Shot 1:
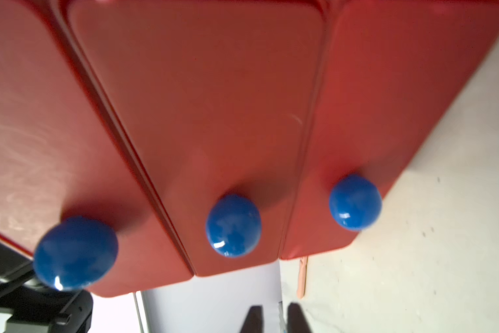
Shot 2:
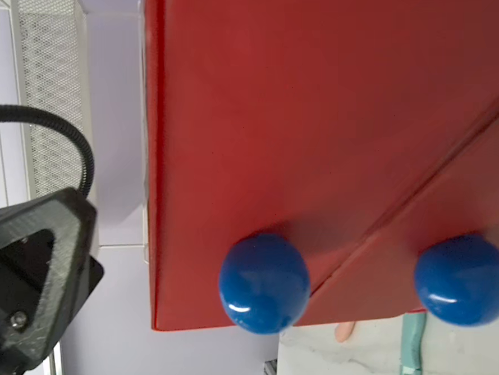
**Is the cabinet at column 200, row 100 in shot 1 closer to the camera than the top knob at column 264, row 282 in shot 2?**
yes

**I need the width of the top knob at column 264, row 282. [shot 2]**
29 millimeters

